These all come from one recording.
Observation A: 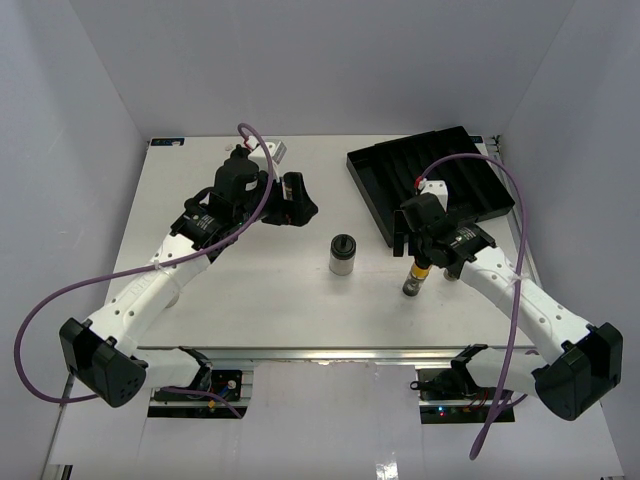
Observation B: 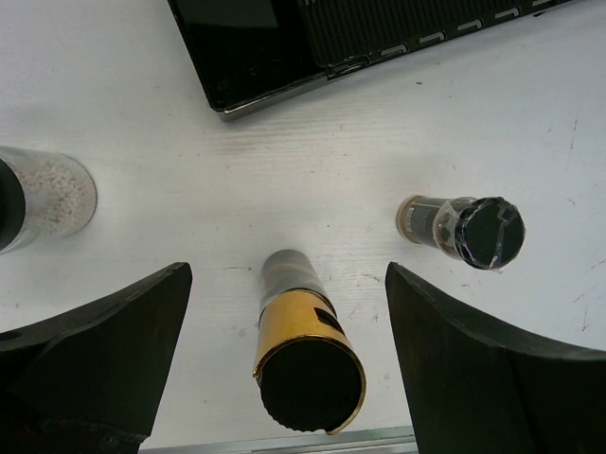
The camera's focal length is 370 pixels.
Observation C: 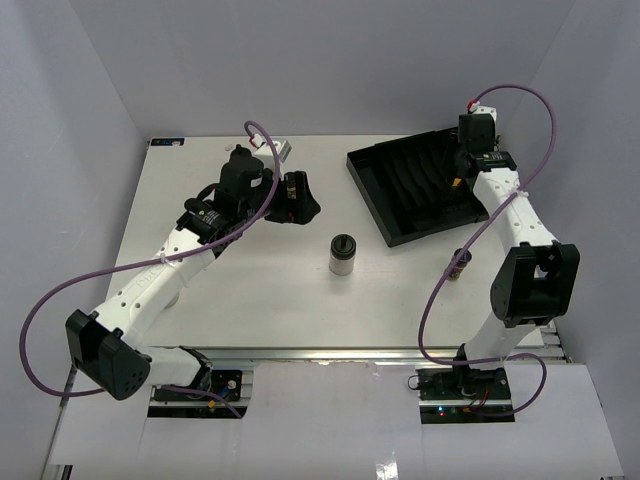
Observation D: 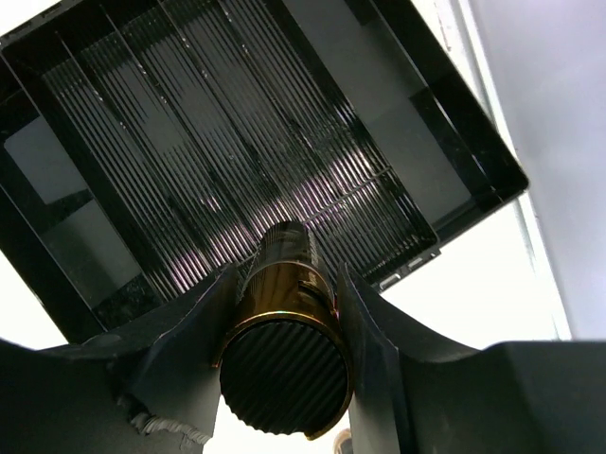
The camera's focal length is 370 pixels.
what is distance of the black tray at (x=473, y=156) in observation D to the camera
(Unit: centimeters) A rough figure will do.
About 34 centimeters.
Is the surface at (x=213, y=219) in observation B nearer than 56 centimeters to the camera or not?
Yes
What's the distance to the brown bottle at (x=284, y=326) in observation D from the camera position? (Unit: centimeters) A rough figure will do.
Maybe 10 centimeters.
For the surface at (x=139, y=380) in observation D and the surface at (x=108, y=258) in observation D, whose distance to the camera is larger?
the surface at (x=108, y=258) in observation D
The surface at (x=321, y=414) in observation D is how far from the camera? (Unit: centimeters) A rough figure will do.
Roughly 10 centimeters.
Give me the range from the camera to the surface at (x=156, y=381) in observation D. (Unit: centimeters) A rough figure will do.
7 centimeters or so.
